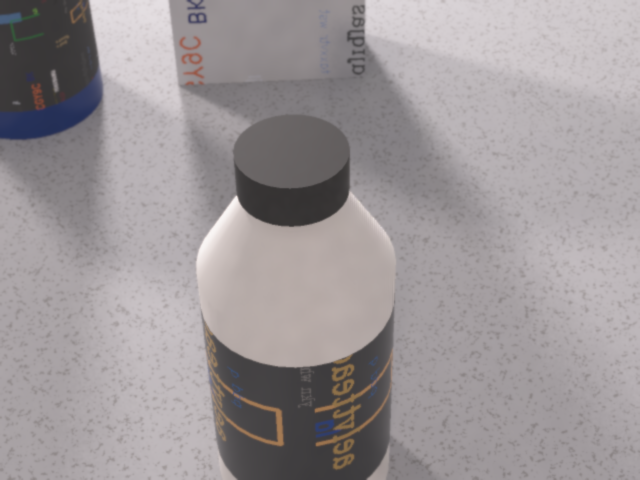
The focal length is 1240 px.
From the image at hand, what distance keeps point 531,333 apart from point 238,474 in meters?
0.126

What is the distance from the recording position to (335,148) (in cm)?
31.9

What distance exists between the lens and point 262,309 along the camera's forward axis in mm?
326

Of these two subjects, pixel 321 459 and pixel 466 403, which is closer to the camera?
pixel 321 459

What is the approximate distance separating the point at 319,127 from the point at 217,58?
0.235m

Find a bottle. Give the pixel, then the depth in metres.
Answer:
(298, 312), 0.324 metres

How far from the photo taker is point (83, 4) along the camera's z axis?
0.517 metres

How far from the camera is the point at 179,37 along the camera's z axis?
541mm

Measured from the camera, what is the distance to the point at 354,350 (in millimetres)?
338

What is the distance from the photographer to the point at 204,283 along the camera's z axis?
1.108 feet

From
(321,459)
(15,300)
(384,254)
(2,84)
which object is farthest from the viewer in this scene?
(2,84)

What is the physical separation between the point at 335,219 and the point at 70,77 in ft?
0.777

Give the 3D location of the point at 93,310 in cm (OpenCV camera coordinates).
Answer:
(-8.4, 2.6, 45.8)

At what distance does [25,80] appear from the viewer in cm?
51.2

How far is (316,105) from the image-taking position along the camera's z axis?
0.547 metres

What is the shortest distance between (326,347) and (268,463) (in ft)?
0.178

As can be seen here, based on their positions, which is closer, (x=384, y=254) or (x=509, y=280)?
(x=384, y=254)

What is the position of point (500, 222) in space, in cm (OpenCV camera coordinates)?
(7.1, -0.7, 49.0)
